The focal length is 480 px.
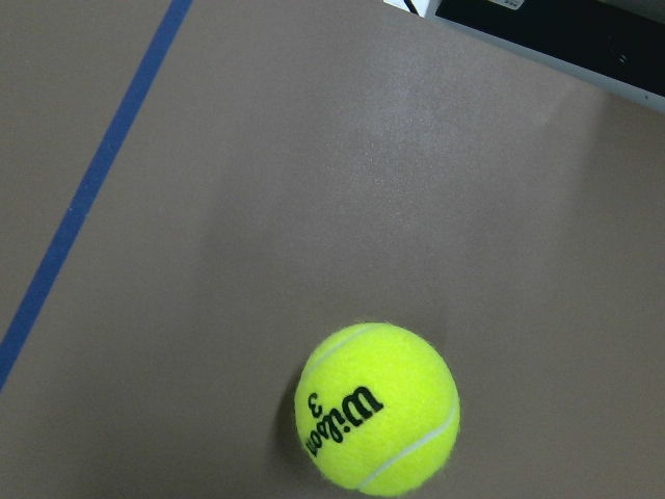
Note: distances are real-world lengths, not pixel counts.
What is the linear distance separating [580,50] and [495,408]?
0.28 metres

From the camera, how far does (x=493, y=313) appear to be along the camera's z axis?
248 millimetres

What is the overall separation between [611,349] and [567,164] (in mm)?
101

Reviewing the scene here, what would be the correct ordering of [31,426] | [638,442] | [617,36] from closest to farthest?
[31,426], [638,442], [617,36]

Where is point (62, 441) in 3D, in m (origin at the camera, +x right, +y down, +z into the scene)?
(-0.127, 0.091, 0.224)

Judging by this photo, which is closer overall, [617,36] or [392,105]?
[392,105]

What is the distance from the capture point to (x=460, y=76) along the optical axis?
264 mm

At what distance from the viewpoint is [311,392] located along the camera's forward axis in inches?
7.42

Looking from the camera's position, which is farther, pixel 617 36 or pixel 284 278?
pixel 617 36

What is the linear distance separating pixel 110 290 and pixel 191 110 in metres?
0.10

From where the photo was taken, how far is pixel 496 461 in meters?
0.24

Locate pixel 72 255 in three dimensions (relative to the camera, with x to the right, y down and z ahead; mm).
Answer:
(-128, 4, 236)

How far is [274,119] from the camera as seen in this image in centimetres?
25.3

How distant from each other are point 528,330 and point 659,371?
7.4 cm

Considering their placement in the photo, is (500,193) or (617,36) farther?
(617,36)

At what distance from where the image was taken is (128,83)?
0.817ft

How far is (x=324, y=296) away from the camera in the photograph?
0.24m

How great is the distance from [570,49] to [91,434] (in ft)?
1.32

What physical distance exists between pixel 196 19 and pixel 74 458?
22.9 centimetres

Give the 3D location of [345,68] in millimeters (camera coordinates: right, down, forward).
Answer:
(7, -97, 260)

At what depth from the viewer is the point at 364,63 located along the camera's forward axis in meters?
0.26

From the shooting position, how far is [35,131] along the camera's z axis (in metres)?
0.24

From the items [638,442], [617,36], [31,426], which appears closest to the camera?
[31,426]
